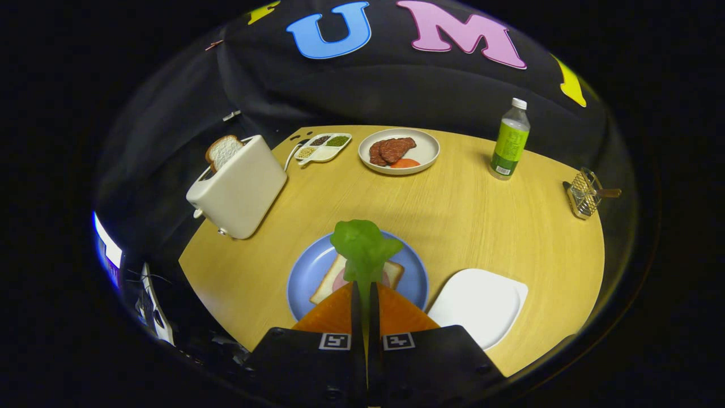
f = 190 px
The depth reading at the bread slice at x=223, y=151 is 11 inches.
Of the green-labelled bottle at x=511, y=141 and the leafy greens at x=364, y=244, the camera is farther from the green-labelled bottle.
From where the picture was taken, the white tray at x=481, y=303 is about 8 inches away.
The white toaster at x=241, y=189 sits 12 inches from the camera.
